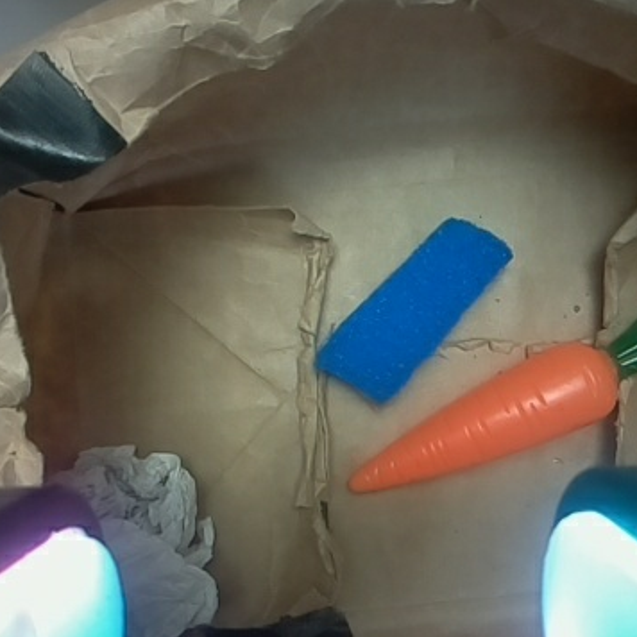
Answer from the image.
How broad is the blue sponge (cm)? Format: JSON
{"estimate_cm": 2.8}

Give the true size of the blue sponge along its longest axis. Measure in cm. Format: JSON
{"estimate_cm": 7.0}

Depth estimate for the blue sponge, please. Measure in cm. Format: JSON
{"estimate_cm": 19.3}

